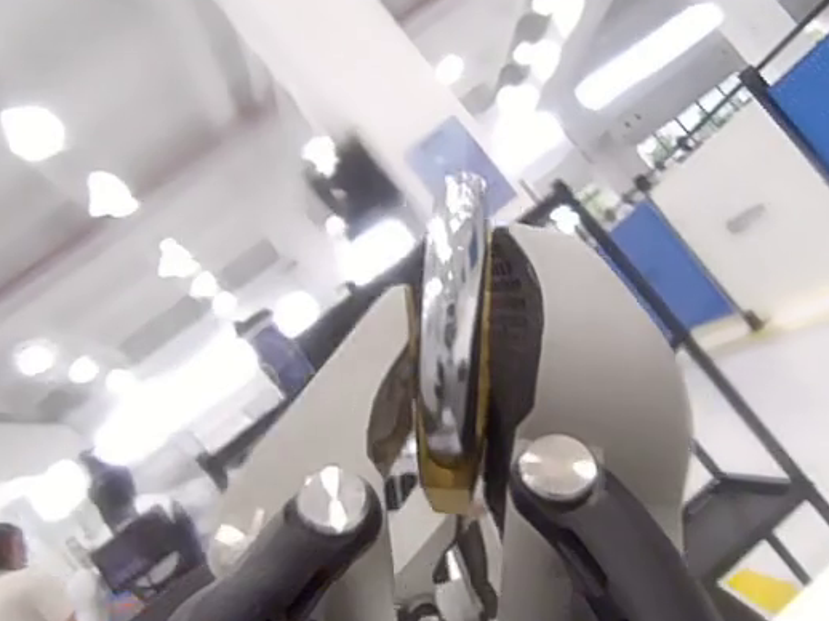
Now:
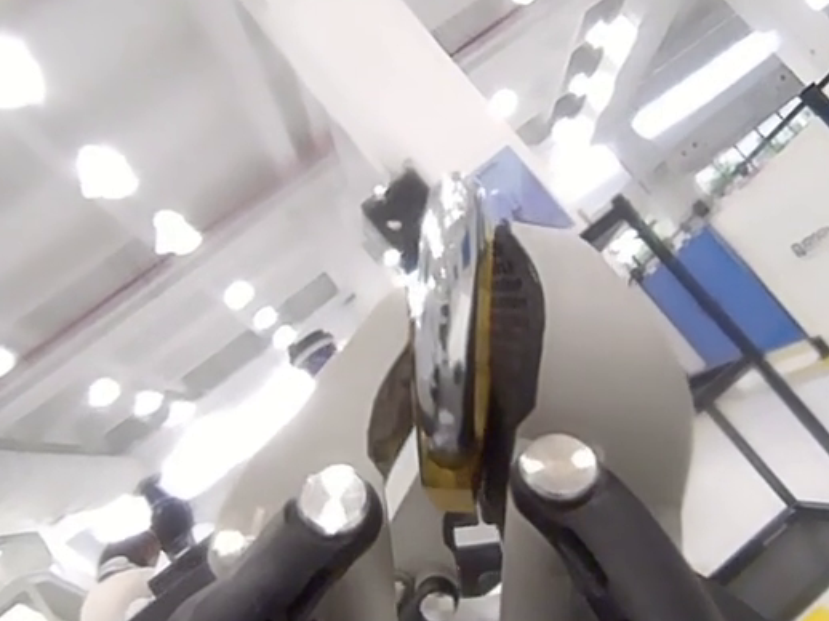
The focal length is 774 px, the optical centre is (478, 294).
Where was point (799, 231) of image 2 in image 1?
[734, 207]
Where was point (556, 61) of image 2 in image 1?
[501, 28]
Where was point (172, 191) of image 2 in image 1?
[105, 151]
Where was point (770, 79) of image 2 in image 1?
[713, 53]
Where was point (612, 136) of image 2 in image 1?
[556, 105]
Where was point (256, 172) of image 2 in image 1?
[194, 132]
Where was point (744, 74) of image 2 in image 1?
[688, 47]
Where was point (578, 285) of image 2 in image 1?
moved
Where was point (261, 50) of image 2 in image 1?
[200, 8]
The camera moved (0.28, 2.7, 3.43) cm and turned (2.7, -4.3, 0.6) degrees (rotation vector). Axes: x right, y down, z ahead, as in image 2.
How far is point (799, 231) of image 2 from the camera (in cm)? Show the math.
Match in image 1: (734, 207)
Lens distortion: small
Corrected for the turn = (734, 207) rotated by (-2.7, 4.3, -0.6) degrees = (798, 239)
Disparity in y = 239 - 231 = 8 px, too small to triangulate
Depth ~ 334.7 cm
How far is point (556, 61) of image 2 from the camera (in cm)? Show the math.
Match in image 1: (501, 28)
Lens distortion: small
Corrected for the turn = (501, 28) rotated by (-2.7, 4.3, -0.6) degrees = (556, 66)
Disparity in y = 66 - 61 = 5 px, too small to triangulate
Depth ~ 626.6 cm
